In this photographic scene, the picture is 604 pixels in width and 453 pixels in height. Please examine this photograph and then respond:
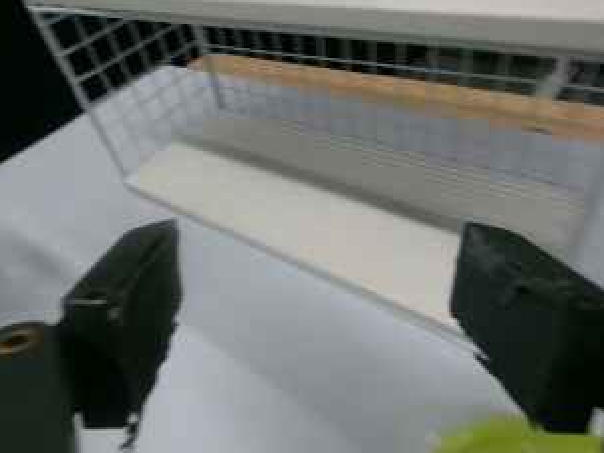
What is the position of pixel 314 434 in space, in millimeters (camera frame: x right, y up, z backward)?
(7, -121, -250)

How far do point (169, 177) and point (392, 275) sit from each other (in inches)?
9.89

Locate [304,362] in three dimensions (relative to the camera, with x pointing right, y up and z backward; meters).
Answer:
(0.002, -0.089, -0.284)

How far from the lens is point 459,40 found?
6.20 inches

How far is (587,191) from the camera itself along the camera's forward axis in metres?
0.348

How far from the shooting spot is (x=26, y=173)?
0.516 metres

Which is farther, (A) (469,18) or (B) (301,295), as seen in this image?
(B) (301,295)

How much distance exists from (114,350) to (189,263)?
0.307m

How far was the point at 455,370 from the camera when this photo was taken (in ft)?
0.873

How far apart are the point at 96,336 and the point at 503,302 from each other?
72 millimetres

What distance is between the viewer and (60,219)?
43.6 centimetres

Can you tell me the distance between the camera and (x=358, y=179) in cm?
38.7

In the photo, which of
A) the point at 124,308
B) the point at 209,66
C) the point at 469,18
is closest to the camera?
the point at 124,308

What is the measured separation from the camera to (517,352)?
80mm

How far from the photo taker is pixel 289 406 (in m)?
0.264

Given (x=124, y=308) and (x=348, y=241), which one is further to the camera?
(x=348, y=241)

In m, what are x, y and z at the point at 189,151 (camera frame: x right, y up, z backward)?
(-0.123, 0.081, -0.464)

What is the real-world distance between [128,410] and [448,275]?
0.264 metres

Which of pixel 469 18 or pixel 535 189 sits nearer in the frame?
pixel 469 18

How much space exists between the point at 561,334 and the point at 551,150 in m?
0.379

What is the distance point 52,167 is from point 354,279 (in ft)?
1.374

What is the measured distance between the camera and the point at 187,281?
350 mm

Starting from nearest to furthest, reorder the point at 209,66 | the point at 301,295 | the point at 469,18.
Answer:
the point at 469,18, the point at 301,295, the point at 209,66
